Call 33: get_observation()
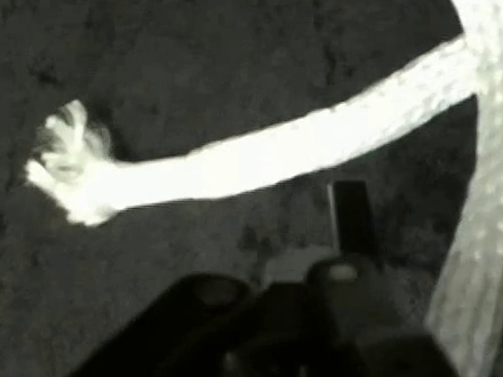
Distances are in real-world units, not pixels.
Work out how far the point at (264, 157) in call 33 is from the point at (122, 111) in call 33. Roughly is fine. 42 mm.
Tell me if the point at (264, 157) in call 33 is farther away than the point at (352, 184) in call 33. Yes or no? Yes.
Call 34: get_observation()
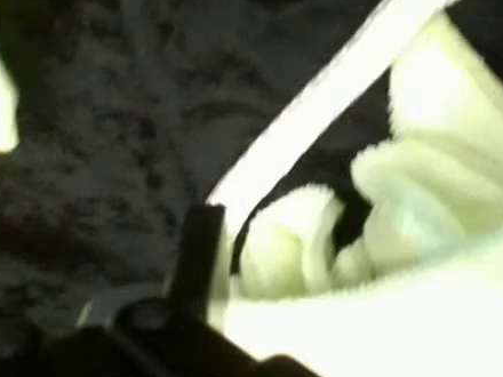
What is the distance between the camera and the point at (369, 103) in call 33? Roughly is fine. 202 mm.
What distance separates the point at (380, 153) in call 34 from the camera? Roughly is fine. 245 mm.
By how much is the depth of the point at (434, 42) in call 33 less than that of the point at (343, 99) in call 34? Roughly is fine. 45 mm.
